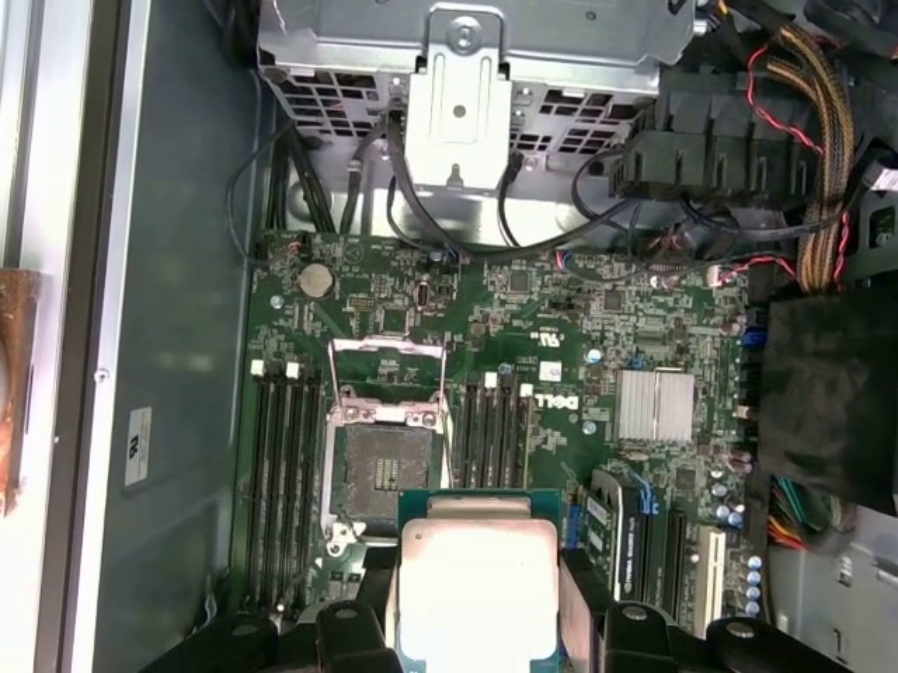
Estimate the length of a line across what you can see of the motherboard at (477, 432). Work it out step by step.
Real size ≈ 30.3 cm
Edge pixels: (242, 421), (739, 445)
Size in the image = √((739 − 242)² + (445 − 421)²) = 498 px
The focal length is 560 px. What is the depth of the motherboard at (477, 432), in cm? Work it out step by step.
Distance from the camera = focal length × real size / size in the image = 560 × 30.3 / 498 = 34.1 cm
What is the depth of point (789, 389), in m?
0.291
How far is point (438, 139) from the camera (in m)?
0.260
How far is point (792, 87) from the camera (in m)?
0.265
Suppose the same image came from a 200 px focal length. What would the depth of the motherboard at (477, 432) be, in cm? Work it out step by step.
Distance from the camera = focal length × real size / size in the image = 200 × 30.3 / 498 = 12.2 cm
